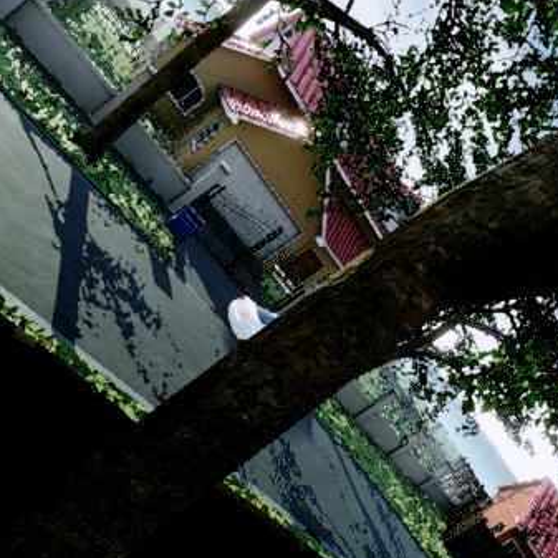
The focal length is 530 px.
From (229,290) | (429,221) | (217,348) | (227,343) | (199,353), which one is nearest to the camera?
(429,221)

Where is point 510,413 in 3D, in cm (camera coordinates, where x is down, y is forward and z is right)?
(624, 2285, 1079)

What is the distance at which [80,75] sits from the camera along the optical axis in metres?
17.7

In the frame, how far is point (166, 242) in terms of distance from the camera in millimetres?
16946

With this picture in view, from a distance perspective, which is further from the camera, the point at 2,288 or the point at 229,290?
the point at 229,290

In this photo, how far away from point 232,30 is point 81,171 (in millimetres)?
5258

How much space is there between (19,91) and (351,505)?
1458 centimetres

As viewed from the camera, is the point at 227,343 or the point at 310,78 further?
the point at 310,78

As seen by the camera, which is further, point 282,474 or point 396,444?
point 396,444

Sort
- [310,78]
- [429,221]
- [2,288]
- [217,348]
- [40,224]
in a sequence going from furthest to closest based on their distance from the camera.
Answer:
[310,78] → [217,348] → [40,224] → [2,288] → [429,221]

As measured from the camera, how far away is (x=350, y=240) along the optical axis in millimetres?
31545

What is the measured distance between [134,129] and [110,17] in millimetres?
19814

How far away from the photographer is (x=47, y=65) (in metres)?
17.5

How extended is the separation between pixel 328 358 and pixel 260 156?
2203cm

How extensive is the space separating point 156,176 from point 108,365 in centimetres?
1083

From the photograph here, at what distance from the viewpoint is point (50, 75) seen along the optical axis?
17.5m

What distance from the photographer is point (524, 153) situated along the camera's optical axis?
2364mm

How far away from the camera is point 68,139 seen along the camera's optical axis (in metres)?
15.4

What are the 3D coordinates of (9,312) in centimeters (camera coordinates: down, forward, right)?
(57, 824, -385)

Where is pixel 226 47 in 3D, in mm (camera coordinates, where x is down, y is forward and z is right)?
(-10519, 27535, -2233)

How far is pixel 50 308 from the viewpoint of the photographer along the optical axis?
9.23 m

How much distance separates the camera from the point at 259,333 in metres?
2.60

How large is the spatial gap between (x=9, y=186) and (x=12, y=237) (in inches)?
62.2
